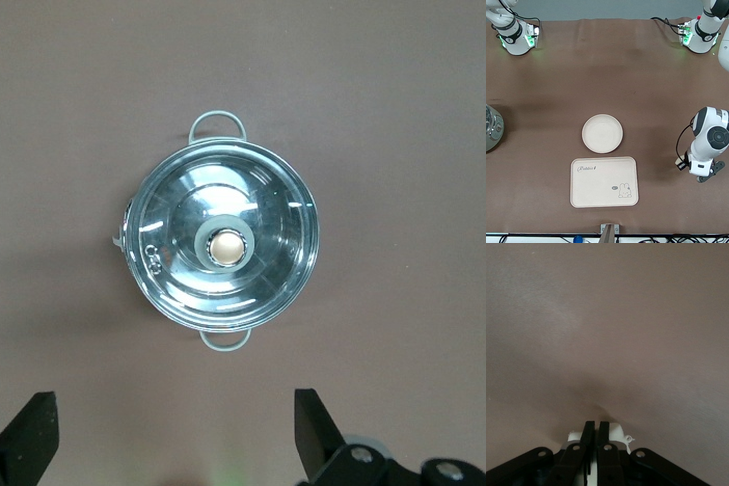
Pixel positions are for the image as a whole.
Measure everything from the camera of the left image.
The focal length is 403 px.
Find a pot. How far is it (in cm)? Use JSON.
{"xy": [221, 245], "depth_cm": 44.3}
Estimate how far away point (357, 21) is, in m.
0.579
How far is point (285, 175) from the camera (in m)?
0.494
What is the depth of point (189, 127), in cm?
59.7
